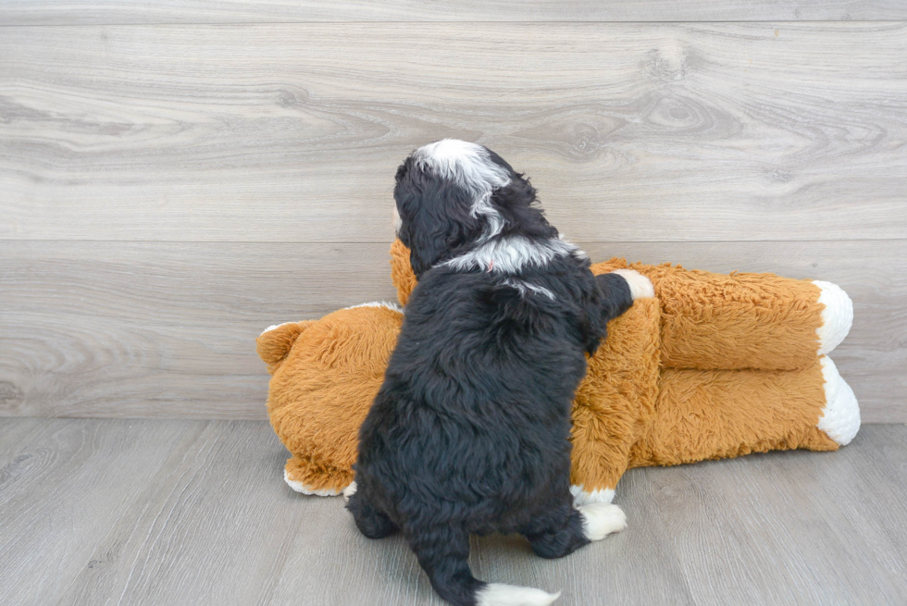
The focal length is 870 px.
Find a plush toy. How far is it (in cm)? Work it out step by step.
Location: (627, 389)
Edges: (271, 393), (836, 370)
Apparent size = sqrt((836 - 271)^2 + (393 - 370)^2) = 565 px
Actual size: about 49.0 cm
Distance = focal length * actual size / apparent size = 870 * 49.0 / 565 = 75.5 cm
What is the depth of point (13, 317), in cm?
85.7
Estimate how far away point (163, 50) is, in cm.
78.1
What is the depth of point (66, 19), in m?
0.780
